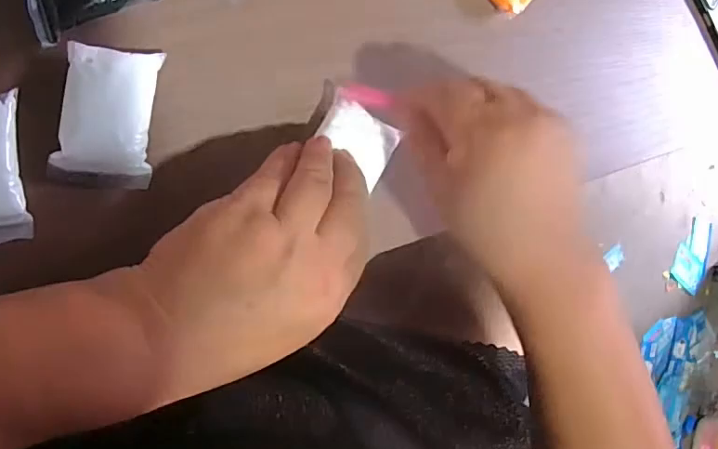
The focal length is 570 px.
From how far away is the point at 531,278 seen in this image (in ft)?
0.869

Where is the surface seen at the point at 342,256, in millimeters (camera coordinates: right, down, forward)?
(-7, 14, 251)

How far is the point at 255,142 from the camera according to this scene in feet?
1.029

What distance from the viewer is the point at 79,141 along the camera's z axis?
0.254m

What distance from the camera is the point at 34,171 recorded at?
25.6 cm

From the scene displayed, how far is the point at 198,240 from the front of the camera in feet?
0.751

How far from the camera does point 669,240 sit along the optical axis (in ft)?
4.819

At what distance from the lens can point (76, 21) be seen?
9.96 inches

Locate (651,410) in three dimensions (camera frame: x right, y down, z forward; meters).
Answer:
(0.166, 0.103, 0.279)

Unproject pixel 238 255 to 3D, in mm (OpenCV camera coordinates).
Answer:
(-48, 12, 224)

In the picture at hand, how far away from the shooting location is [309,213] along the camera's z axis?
250 mm

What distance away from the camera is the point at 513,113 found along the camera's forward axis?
259 millimetres
